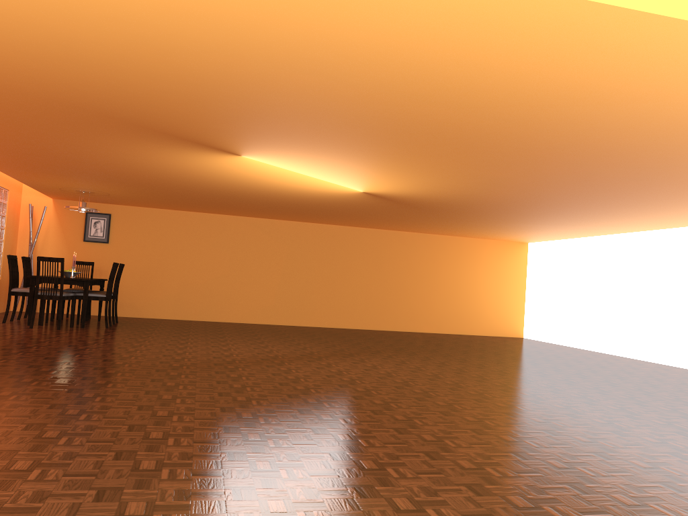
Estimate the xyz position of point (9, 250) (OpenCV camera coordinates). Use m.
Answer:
(-4.78, -0.10, 8.50)

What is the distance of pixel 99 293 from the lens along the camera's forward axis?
23.7 ft

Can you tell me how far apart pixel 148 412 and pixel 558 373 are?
163 inches

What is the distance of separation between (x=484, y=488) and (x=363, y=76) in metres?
1.90

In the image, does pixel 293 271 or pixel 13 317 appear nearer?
pixel 13 317

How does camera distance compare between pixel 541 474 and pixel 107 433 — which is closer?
pixel 541 474

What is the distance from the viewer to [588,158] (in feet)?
13.8

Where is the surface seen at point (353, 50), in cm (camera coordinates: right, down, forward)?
(4, -89, 257)

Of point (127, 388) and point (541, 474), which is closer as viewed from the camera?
point (541, 474)

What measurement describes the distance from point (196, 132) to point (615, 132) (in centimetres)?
275

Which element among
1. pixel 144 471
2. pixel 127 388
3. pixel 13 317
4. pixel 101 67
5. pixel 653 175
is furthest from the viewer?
pixel 13 317

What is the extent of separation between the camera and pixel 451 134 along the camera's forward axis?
12.5ft

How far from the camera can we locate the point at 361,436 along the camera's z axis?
2.81 metres

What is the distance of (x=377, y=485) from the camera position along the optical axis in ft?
6.97

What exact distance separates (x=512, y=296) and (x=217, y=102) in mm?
8321

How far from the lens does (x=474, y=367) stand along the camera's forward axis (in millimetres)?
5830

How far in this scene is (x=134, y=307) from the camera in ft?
30.2

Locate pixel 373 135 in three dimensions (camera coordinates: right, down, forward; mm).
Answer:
(194, -816, 3963)

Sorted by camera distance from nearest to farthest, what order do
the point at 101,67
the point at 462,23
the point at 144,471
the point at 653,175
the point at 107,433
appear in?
the point at 144,471 < the point at 462,23 < the point at 107,433 < the point at 101,67 < the point at 653,175

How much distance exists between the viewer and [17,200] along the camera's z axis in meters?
8.71

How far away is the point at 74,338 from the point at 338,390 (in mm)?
3269

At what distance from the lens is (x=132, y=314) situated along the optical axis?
9.19m

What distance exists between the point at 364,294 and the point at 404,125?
6535mm
